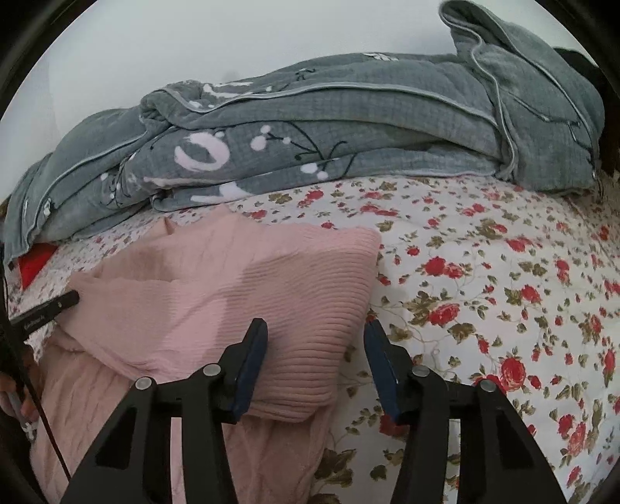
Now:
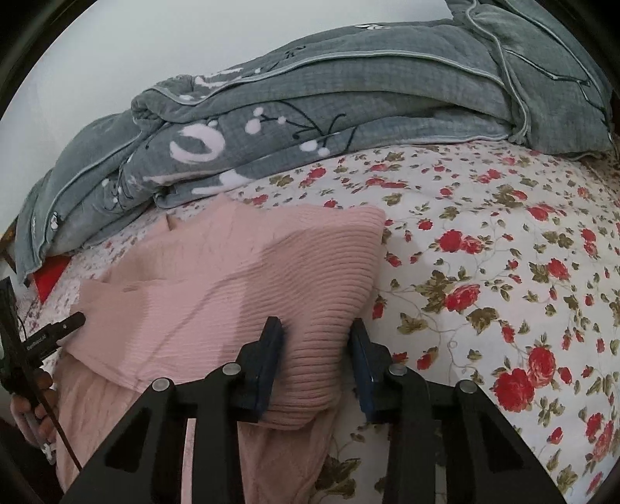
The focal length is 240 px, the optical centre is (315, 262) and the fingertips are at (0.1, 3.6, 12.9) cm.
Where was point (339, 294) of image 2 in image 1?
[338, 306]
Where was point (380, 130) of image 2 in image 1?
[377, 160]
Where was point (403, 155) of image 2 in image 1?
[396, 185]
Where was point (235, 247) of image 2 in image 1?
[235, 258]
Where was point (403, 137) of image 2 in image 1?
[397, 168]
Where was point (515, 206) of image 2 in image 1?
[495, 238]
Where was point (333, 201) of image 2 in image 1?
[330, 223]
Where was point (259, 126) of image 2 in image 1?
[264, 144]
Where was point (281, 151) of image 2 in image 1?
[282, 169]
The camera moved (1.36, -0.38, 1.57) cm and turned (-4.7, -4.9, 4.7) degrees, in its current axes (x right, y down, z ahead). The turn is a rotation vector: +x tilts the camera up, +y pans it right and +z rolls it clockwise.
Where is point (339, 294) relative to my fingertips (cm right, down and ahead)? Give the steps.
Match in image 1: (338, 306)
Lens distortion: small
Corrected for the turn = (338, 306) rotated by (4.7, 4.9, -4.7) degrees = (361, 283)
Parallax in x = 361 − 339 = 22 px
Pixels from centre = 361 − 315 = 46 px
Depth = (focal length × move right − pixels from centre × move ahead) / parallax = (240 × 1.36 − 46 × 1.57) / 22 = (326.4 − 72.22) / 22 = 254.18 / 22 = 11.6 cm
Right of the camera = (x − centre x) × depth / focal length = (339 − 315) × 11.6 / 240 = 1.2 cm
Down from the camera = (y − centre y) × depth / focal length = (294 − 262) × 11.6 / 240 = 1.5 cm
From the fingertips = (right, down, depth) − fingertips = (1.2, 1.5, 11.6) − (0.1, 3.6, 12.9) = (1.1, -2.1, -1.3) cm
Between the fingers? no
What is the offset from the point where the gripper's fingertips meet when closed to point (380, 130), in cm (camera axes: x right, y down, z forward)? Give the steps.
Match in image 1: (377, 160)
Lens distortion: too large to triangulate
Estimated depth ≈ 25.2 cm
Right of the camera ≈ 7.9 cm
Down from the camera ≈ -16.1 cm
From the fingertips = (right, down, depth) − fingertips = (7.9, -16.1, 25.2) − (0.1, 3.6, 12.9) = (7.8, -19.7, 12.3) cm
Between the fingers? no
